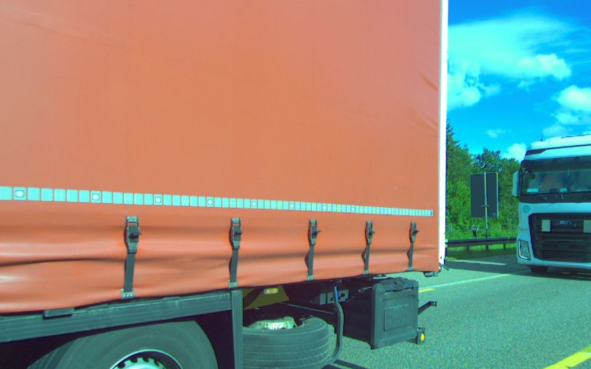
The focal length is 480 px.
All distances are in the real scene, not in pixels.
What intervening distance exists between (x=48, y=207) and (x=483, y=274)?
42.8 feet

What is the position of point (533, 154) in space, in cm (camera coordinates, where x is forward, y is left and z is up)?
(1447, -662, 76)

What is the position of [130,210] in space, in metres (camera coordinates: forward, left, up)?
(2.54, 0.91, -0.14)

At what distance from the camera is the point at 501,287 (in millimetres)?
10871

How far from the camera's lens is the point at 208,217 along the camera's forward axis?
3.04 metres

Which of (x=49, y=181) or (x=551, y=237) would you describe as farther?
(x=551, y=237)

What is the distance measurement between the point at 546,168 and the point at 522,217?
1490 mm

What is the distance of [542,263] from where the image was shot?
14147 mm

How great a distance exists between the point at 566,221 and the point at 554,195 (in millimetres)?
734

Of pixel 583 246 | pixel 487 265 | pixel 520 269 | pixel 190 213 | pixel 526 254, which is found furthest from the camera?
pixel 487 265

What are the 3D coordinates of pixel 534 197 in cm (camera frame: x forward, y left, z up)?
(1413, -653, -38)

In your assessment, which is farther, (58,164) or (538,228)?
(538,228)

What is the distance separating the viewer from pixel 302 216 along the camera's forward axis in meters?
3.59

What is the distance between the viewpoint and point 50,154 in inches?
87.2

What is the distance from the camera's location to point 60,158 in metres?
2.38

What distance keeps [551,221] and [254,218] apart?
12.6 meters

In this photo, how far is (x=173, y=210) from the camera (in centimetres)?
271

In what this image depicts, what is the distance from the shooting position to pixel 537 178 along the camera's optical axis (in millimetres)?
14816

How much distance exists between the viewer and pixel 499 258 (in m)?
19.3

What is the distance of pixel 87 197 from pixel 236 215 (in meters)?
1.28

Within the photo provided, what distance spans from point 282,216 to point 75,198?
1.72 meters

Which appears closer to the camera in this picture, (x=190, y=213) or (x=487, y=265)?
(x=190, y=213)

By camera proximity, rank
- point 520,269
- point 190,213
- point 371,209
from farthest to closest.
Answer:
point 520,269
point 371,209
point 190,213
